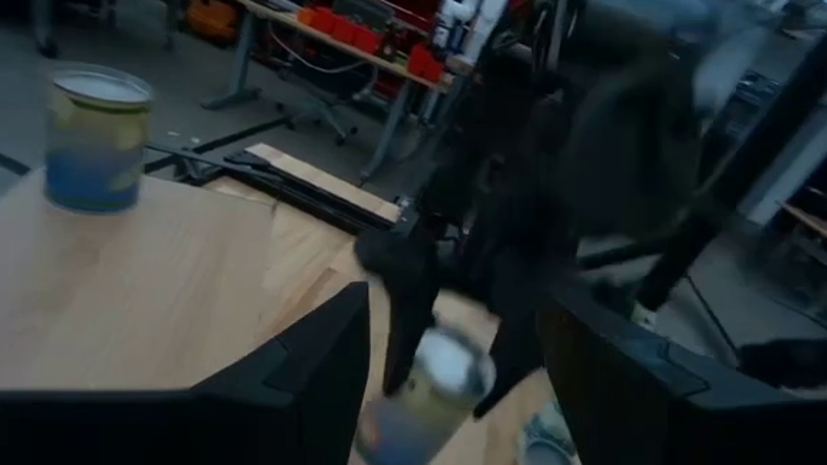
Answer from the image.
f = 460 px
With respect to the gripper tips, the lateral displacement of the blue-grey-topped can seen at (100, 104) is 24 centimetres left.
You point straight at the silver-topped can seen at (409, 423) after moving 2 centimetres left and 17 centimetres down.
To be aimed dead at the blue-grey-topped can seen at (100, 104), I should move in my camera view up.
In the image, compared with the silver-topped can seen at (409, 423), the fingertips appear higher.
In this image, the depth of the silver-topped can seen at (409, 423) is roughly 30 centimetres.
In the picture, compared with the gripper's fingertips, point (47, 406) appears lower.
